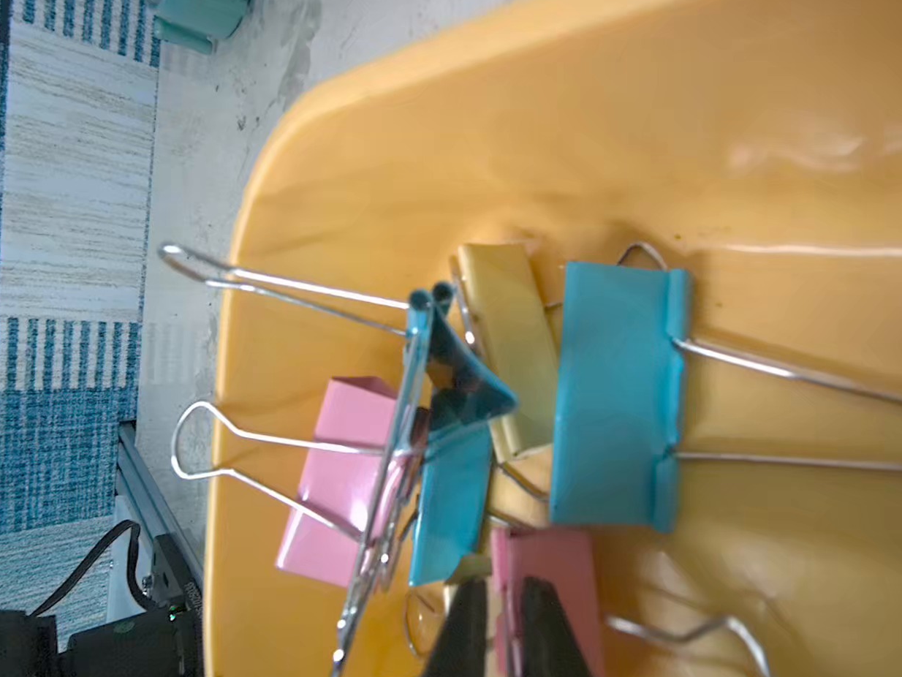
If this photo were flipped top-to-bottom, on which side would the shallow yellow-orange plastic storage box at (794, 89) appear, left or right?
right

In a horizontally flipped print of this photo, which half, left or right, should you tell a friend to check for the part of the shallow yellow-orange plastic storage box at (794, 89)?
left

